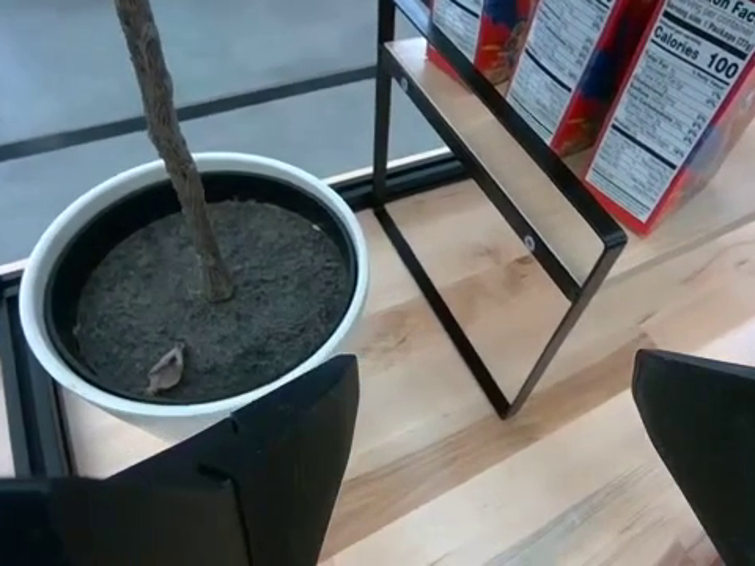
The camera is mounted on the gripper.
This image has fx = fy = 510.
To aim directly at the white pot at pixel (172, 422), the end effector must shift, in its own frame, down.
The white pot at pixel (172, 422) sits 0.174 metres from the camera.
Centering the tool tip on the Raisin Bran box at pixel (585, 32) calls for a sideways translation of 0.046 metres to the right.
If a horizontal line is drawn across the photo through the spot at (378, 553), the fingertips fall above it.
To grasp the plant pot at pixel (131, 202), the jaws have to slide left.
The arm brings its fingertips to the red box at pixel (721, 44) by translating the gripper 0.078 metres to the right, 0.074 metres up and 0.085 metres forward.
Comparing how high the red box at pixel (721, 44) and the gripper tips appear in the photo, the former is higher.
